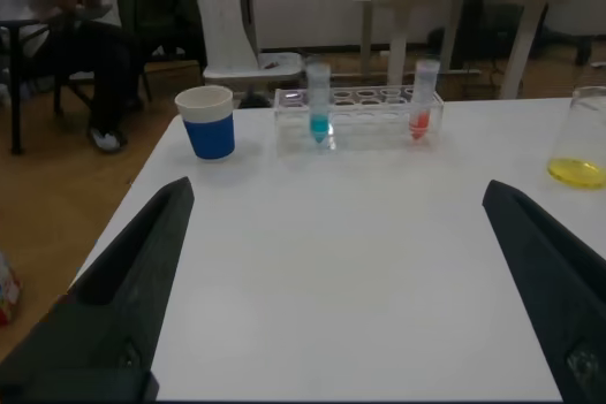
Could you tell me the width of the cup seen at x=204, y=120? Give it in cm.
~6.2 cm.
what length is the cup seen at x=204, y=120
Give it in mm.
~103 mm.
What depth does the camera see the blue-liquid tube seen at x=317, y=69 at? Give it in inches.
~19.9 in.
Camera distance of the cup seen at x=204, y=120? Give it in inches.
~19.3 in.
